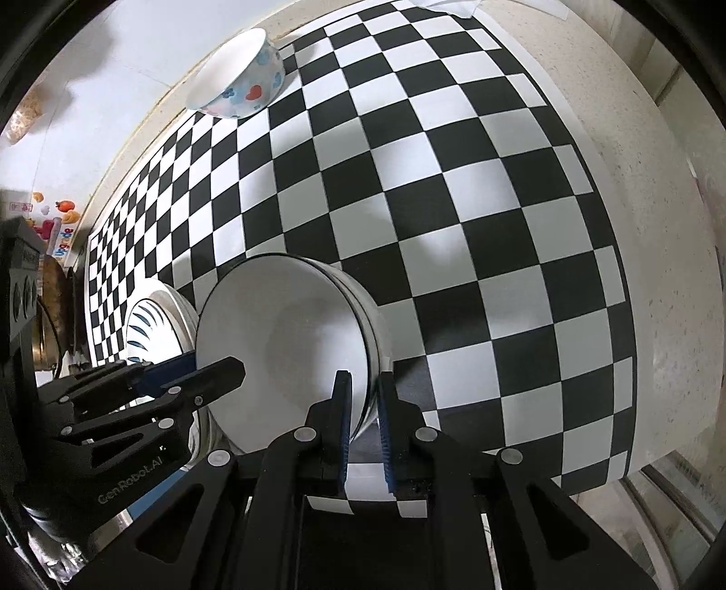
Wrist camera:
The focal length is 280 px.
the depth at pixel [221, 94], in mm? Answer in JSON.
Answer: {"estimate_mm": 170}
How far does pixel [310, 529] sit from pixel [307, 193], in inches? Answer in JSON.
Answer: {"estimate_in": 12.5}
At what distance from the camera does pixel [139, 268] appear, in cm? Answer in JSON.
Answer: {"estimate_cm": 31.8}
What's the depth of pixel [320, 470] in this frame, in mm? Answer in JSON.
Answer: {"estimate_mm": 66}
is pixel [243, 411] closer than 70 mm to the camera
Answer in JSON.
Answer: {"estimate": false}
